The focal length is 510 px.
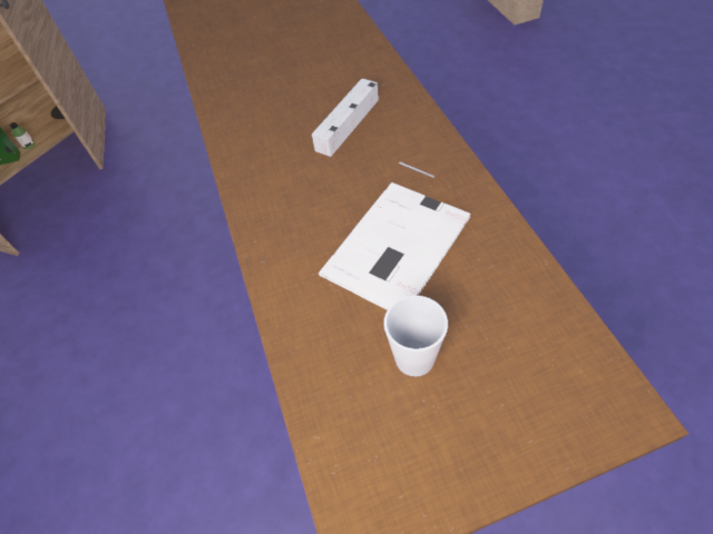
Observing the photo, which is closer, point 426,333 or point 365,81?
point 426,333

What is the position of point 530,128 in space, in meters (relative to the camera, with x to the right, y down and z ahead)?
(0.759, -0.602, 2.194)

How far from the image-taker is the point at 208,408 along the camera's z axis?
1.579 metres

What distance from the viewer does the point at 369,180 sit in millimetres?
1028

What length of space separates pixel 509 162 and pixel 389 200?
127.8cm

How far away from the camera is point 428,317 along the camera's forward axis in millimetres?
750

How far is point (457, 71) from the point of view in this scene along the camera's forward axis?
97.35 inches

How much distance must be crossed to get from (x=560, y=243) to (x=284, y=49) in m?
1.158

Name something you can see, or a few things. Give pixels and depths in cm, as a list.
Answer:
- box (345, 117): 107.6 cm
- book (396, 246): 91.4 cm
- cup (416, 333): 79.1 cm

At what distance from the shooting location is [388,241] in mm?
921

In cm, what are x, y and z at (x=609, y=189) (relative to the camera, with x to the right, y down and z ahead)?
(98.5, -30.0, 195.5)

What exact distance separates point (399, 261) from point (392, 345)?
223 mm

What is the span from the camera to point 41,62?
192.5 cm

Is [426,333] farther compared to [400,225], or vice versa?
[400,225]

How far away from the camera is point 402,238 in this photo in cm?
92.3

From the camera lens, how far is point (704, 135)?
6.835 feet

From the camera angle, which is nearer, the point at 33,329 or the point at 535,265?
the point at 535,265

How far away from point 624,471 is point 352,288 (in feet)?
3.382
